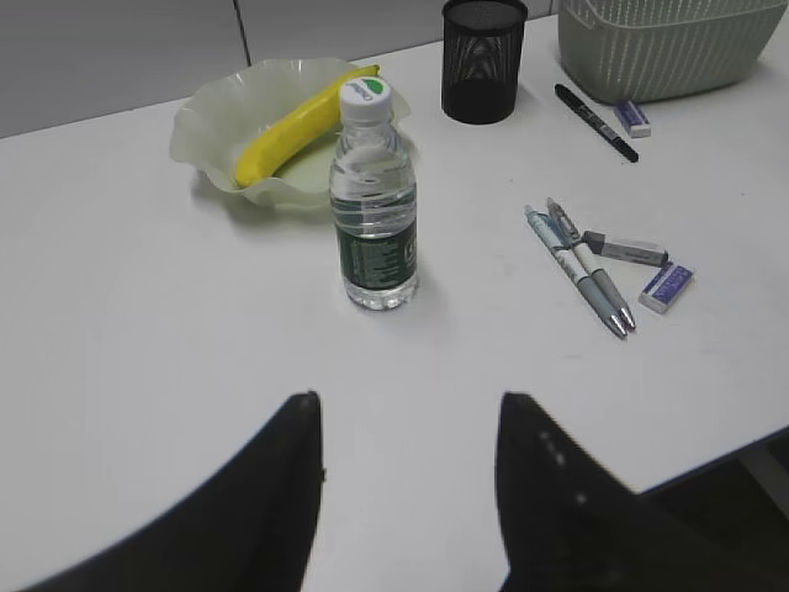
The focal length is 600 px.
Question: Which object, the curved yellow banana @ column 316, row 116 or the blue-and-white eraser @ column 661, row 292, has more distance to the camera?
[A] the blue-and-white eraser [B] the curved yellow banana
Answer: [B] the curved yellow banana

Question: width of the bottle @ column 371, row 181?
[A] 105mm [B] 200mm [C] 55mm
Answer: [C] 55mm

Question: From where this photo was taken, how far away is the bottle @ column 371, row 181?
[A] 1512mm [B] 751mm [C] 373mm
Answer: [C] 373mm

